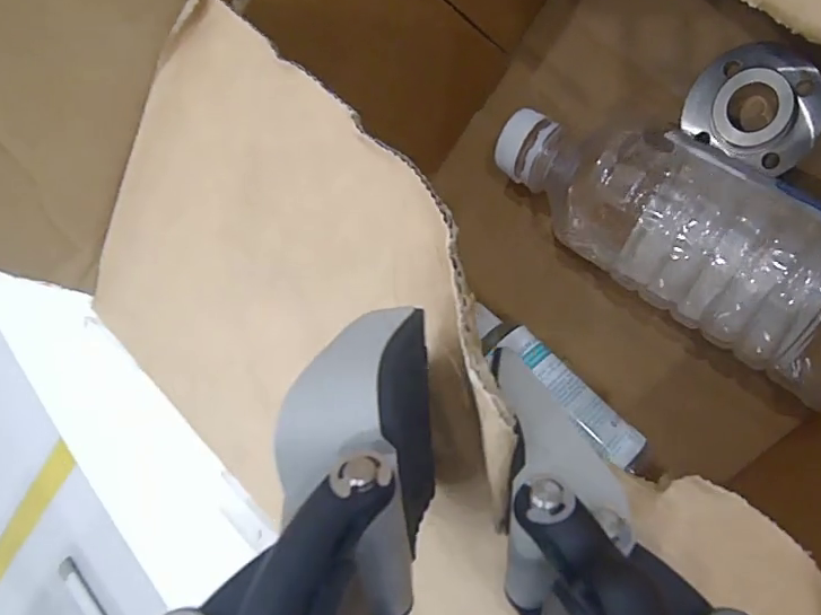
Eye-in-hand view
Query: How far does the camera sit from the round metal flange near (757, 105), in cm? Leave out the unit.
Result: 22.7
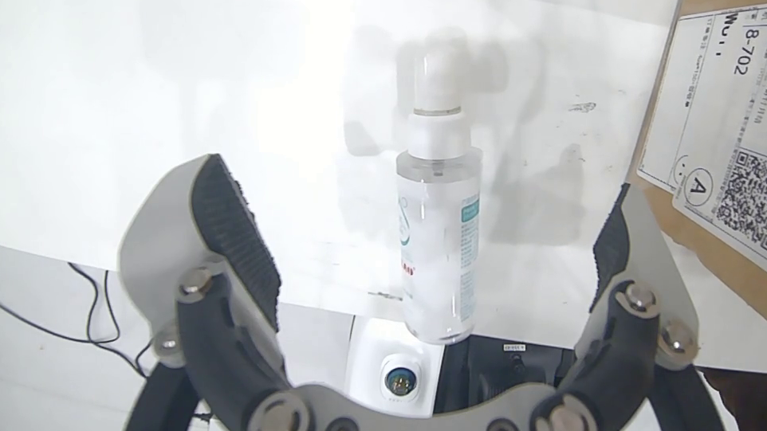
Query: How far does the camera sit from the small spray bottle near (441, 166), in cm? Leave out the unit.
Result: 16.8
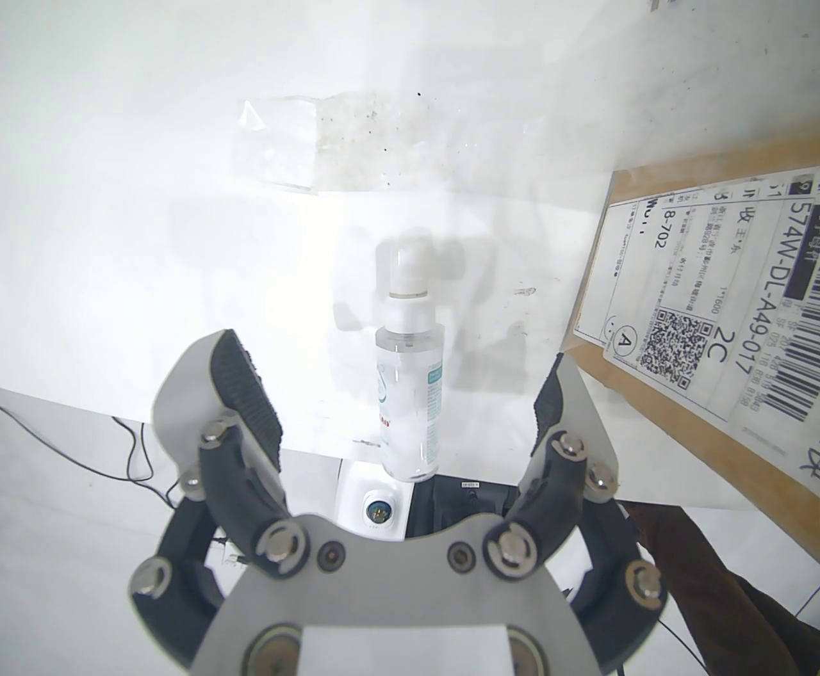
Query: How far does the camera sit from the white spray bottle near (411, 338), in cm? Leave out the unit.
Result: 16.7
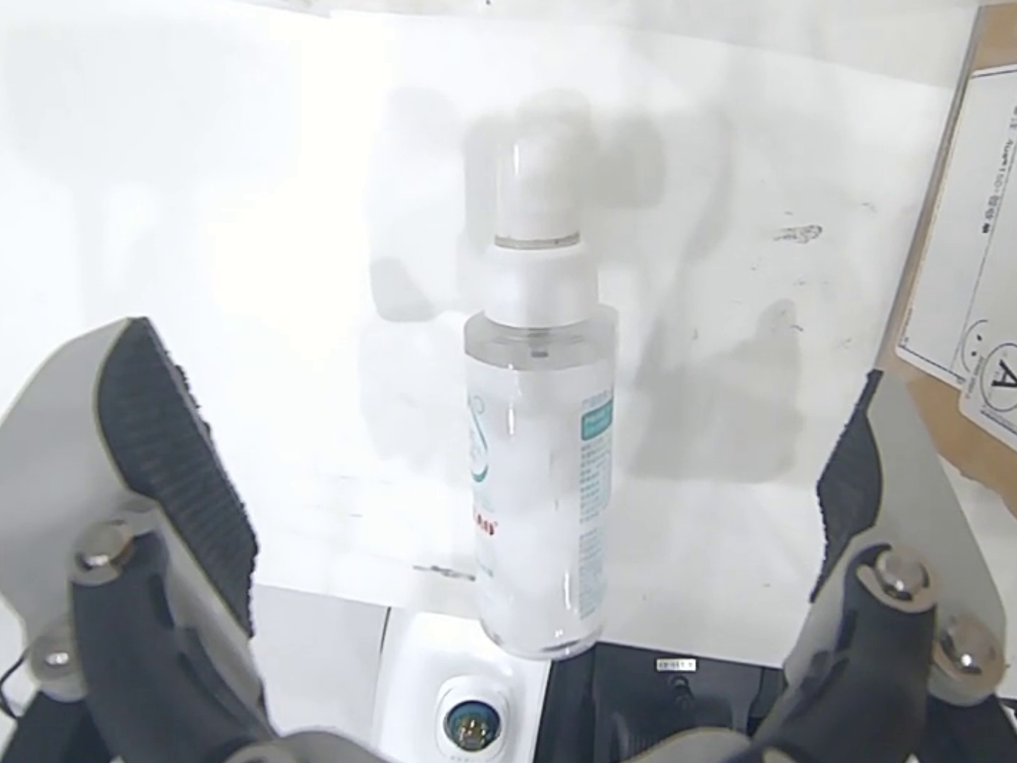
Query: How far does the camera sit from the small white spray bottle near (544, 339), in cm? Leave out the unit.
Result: 16.8
